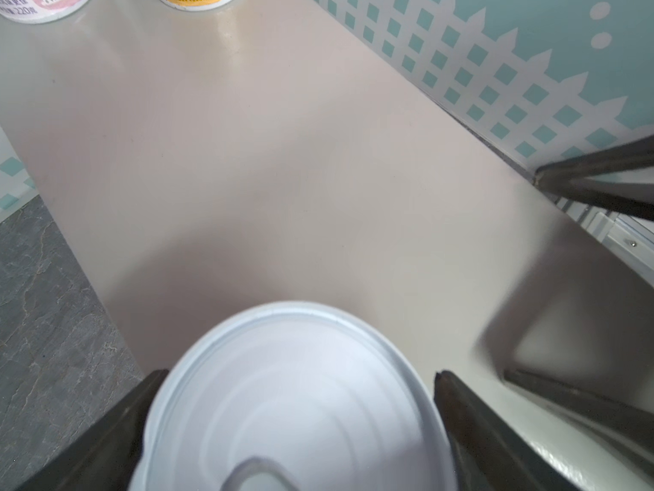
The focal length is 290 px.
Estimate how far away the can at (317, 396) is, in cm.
7.8
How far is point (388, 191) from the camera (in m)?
0.157
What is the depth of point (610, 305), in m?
0.137
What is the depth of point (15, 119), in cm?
17.4
